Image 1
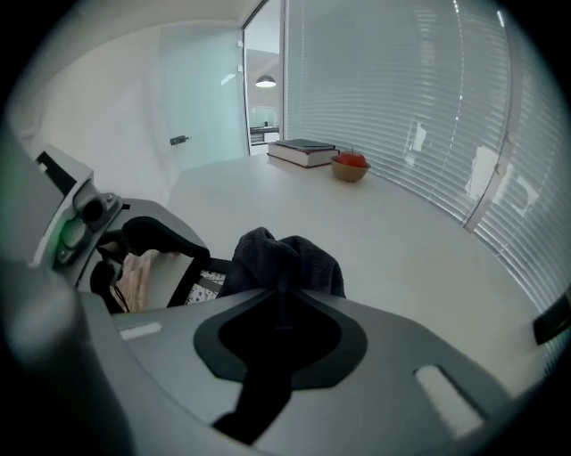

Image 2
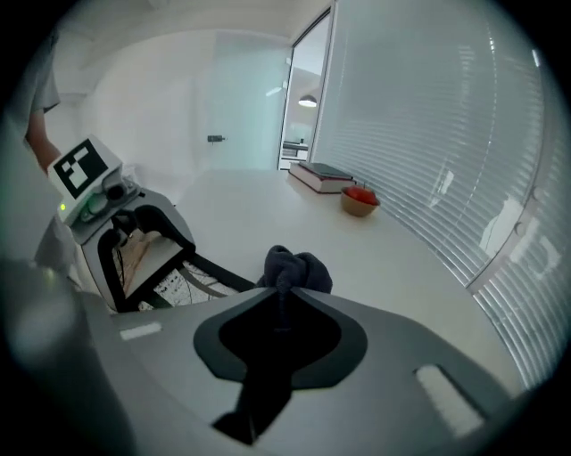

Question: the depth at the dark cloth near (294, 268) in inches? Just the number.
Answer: 4

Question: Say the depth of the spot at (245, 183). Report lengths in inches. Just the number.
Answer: 17

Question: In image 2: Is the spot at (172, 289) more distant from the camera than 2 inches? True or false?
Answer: true

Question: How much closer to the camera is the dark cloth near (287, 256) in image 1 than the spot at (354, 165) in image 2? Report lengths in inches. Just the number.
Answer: 19

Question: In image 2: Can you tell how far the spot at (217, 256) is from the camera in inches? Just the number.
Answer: 7

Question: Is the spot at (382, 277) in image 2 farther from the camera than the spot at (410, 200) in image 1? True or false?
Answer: false

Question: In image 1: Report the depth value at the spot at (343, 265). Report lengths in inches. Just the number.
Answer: 6

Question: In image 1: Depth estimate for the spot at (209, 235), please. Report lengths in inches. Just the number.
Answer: 7

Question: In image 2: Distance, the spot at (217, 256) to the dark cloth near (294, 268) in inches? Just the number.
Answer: 5

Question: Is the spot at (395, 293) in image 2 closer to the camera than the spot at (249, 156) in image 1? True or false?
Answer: true

